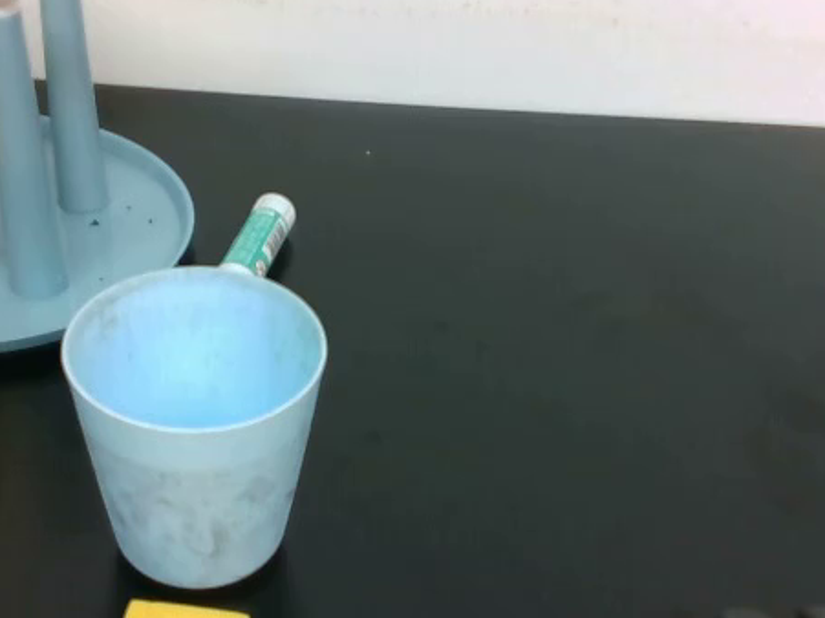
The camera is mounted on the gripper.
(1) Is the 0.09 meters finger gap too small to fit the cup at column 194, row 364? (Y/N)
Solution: N
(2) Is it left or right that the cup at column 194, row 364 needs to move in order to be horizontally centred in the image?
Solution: Right
